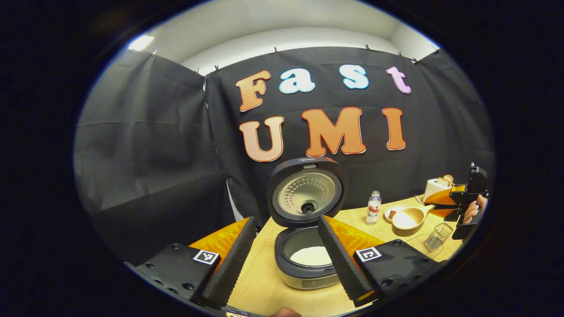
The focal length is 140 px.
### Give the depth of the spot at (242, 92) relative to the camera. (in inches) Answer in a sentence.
The distance from the camera to the spot at (242, 92) is 33.1 inches.

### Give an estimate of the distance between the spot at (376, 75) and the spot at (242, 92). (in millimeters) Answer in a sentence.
The Euclidean distance from the spot at (376, 75) to the spot at (242, 92) measures 925 millimeters.

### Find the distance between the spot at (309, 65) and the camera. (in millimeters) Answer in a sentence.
The camera is separated from the spot at (309, 65) by 698 millimeters.

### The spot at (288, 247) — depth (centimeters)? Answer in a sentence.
The distance between the lens and the spot at (288, 247) is 35.6 centimeters.

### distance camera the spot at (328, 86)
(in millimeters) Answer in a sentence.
In this image, the depth of the spot at (328, 86) is roughly 696 millimeters.

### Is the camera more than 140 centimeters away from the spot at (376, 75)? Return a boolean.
False

